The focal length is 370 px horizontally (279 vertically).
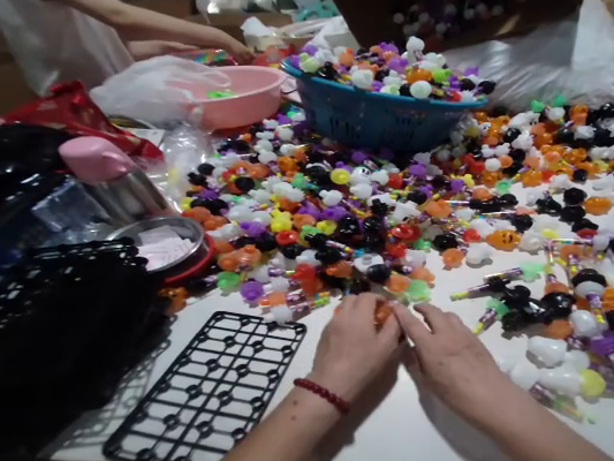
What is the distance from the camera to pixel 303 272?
493mm

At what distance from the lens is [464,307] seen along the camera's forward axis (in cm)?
45.3

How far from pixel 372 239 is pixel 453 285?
0.15 m

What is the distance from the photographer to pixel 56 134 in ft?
2.16

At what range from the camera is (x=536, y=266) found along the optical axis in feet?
1.56

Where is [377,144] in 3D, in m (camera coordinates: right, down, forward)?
(0.126, -0.200, 0.629)

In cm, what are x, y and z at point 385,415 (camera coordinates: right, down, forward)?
(8.2, 25.4, 36.5)

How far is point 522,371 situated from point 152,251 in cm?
54.2

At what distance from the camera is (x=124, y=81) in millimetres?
868

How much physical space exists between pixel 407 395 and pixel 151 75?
0.91 m

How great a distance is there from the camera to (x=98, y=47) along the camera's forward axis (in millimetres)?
1216

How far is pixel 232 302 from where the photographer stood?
53.8 centimetres

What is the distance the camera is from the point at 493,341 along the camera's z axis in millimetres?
403

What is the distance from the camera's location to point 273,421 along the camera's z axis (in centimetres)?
32.4

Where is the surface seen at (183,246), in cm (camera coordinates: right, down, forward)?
(-17.6, 3.2, 61.3)

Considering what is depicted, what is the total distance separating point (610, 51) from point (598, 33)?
6.0 centimetres

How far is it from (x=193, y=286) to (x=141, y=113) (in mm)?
572

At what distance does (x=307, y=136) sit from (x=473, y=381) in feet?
2.12
